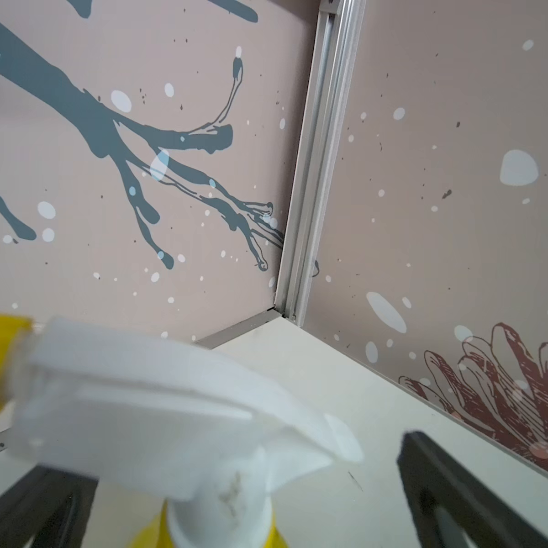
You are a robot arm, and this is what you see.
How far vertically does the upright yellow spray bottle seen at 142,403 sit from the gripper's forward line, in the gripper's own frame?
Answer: Around 1.9 inches up, I think.
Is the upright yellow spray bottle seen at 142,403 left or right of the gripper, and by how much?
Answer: Should be 0.7 inches to the left.
